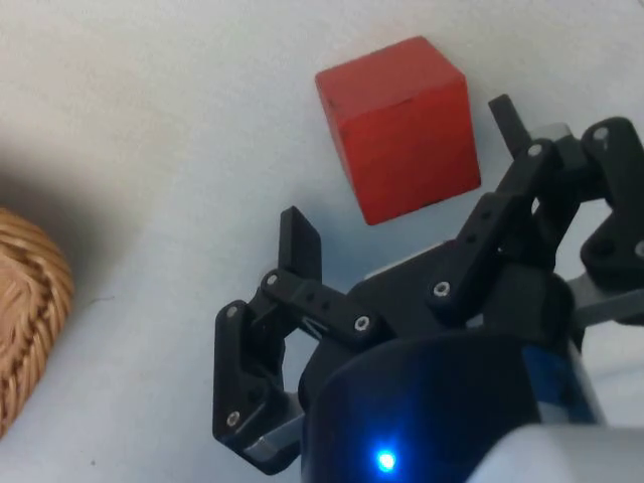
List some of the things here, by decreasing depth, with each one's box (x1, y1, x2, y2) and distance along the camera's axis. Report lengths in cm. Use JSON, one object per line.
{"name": "brown wicker basket", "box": [0, 208, 73, 438], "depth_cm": 22.1}
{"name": "red cube", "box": [316, 37, 480, 224], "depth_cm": 21.9}

